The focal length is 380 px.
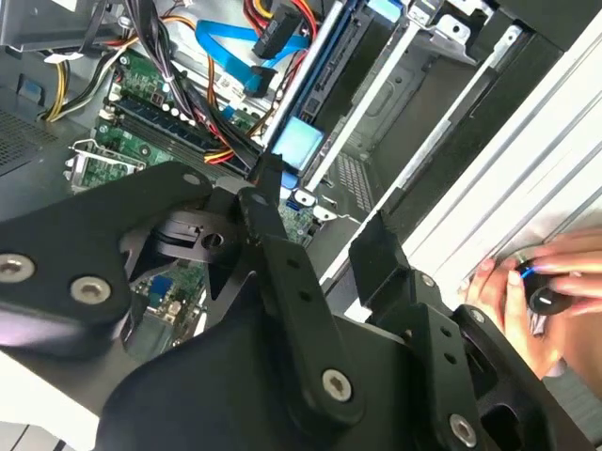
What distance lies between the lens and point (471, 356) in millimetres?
104

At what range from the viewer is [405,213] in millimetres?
217

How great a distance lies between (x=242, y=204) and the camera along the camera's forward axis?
105mm

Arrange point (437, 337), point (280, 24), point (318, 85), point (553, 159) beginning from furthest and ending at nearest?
point (553, 159), point (318, 85), point (280, 24), point (437, 337)

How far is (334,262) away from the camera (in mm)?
245

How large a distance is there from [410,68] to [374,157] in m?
0.085

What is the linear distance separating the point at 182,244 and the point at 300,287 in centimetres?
3.8

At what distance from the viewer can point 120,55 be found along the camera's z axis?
330mm

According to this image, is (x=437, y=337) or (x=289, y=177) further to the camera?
(x=289, y=177)

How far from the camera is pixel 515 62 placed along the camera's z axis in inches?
6.94

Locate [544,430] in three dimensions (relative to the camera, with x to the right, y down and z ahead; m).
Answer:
(0.055, 0.046, 0.082)

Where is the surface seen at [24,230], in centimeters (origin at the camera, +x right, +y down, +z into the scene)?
(-4.8, 0.1, 6.4)

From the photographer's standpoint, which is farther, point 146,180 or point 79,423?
point 146,180

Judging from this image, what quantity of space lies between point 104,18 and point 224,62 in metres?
0.169

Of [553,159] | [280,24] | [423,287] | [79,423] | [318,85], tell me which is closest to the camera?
[79,423]

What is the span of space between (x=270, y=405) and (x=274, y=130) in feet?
0.609

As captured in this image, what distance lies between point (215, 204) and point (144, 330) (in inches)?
14.05

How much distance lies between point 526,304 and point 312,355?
413 millimetres

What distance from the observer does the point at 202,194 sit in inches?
3.97

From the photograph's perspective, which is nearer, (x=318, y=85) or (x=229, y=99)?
(x=318, y=85)

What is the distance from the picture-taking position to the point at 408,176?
21.3 cm

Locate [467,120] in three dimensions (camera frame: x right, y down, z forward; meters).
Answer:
(0.086, -0.053, 0.190)

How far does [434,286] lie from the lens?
119mm
